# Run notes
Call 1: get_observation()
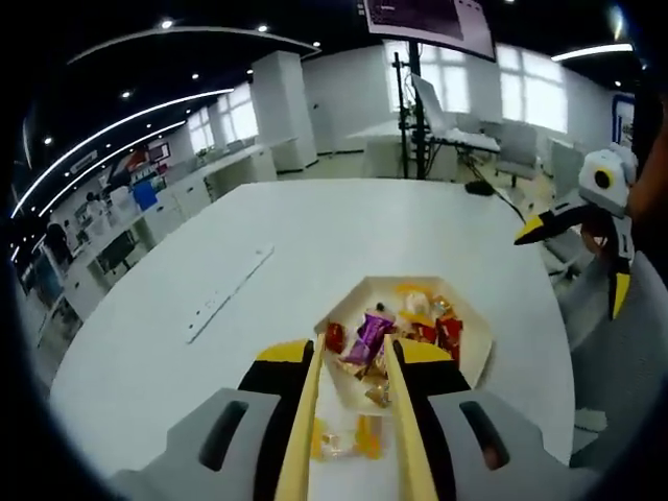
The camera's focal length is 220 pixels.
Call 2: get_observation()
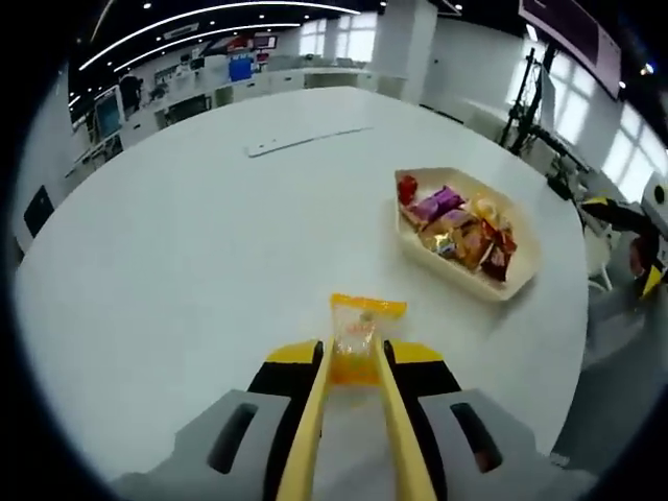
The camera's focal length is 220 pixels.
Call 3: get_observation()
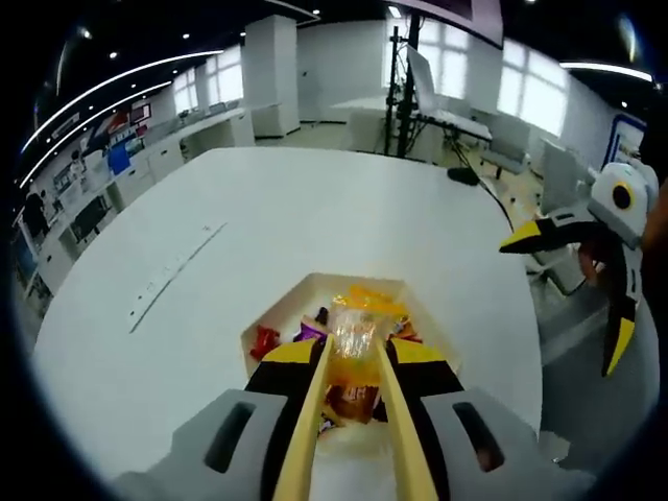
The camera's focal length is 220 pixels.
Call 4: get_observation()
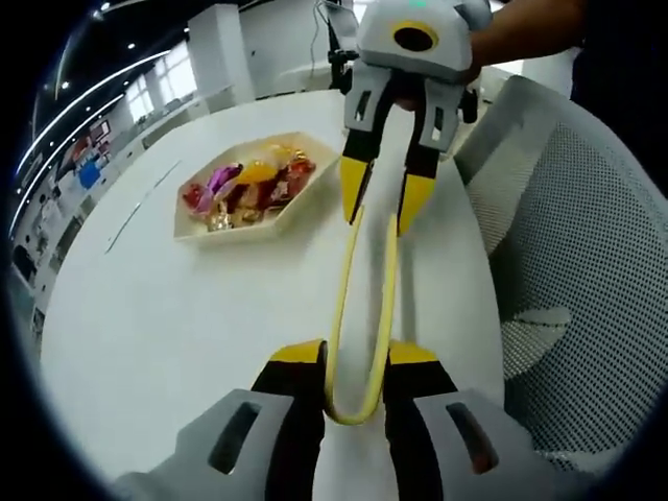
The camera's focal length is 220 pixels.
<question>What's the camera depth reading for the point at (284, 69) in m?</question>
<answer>3.17</answer>
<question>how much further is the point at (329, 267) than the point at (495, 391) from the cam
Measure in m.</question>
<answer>0.07</answer>
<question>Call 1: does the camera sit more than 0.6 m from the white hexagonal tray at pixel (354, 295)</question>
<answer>no</answer>
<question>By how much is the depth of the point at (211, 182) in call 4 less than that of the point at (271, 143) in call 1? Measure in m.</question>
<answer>2.99</answer>
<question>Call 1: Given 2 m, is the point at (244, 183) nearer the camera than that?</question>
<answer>no</answer>
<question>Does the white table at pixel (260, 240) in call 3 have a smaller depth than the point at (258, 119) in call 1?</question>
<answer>yes</answer>
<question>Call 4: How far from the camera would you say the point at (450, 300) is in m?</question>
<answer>0.15</answer>
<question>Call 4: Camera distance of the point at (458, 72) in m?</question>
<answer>0.10</answer>
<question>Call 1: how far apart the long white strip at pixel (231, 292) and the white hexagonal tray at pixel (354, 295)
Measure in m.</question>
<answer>0.25</answer>
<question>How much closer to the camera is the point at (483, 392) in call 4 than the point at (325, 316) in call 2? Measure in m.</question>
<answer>0.07</answer>
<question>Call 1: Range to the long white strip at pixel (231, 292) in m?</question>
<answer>0.38</answer>
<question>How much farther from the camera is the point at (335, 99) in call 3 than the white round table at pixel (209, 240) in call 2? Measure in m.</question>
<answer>3.50</answer>
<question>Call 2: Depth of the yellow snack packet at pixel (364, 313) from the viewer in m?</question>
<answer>0.14</answer>
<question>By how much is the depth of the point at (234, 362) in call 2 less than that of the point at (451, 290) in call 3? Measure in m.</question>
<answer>0.15</answer>
